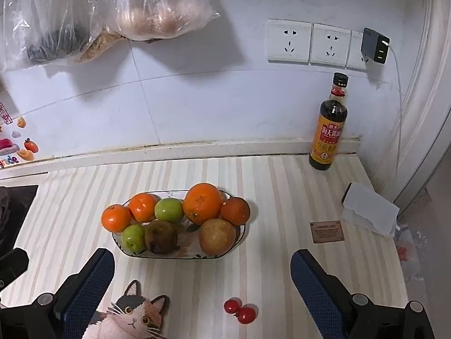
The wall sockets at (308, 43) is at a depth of 342 millimeters.
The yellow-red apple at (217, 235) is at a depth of 372 millimeters.
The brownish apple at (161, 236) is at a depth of 392 millimeters.
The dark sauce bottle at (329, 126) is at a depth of 424 millimeters.
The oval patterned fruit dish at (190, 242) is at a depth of 443 millimeters.
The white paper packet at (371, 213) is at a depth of 405 millimeters.
